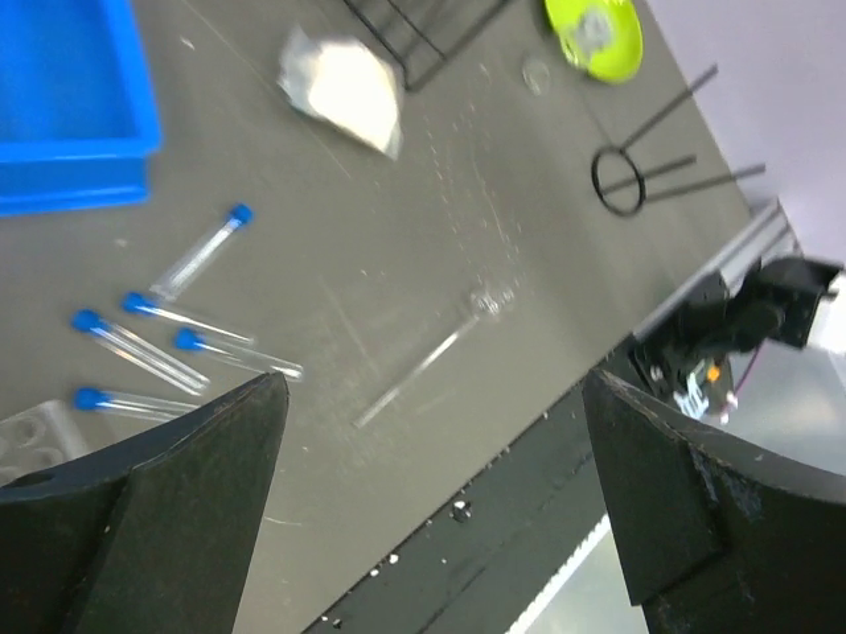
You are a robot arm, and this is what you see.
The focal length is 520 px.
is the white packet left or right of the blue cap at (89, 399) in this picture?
Right
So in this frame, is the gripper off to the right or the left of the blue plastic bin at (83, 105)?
Right
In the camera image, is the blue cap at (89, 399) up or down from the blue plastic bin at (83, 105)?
Down
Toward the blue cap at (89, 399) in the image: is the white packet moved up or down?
Down
